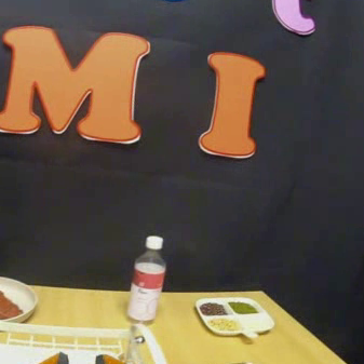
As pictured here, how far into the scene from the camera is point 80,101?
75.8 cm

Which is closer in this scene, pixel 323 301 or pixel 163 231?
pixel 163 231

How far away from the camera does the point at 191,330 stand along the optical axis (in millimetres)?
628

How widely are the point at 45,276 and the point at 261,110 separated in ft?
2.39

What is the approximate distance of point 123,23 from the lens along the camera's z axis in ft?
2.56

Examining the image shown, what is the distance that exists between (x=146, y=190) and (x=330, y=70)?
2.286 feet

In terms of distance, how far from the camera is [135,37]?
30.72 inches

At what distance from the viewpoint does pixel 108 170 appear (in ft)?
2.61

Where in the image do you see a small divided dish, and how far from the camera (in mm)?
[234,313], 694 mm

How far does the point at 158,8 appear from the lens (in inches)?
31.55

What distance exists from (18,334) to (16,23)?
2.554ft

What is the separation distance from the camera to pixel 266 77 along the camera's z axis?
2.939 ft

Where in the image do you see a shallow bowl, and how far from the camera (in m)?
(26, 297), 0.601 m

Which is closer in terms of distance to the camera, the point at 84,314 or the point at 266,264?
the point at 84,314

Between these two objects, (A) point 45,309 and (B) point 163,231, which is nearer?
(A) point 45,309

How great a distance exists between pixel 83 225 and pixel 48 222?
0.08 metres

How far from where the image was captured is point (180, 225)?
2.832 ft

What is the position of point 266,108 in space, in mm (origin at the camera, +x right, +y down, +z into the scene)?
(230, -219, 900)

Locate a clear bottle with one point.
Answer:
(147, 280)

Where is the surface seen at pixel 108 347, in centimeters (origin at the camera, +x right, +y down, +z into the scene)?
(-10.2, 30.0, 49.6)
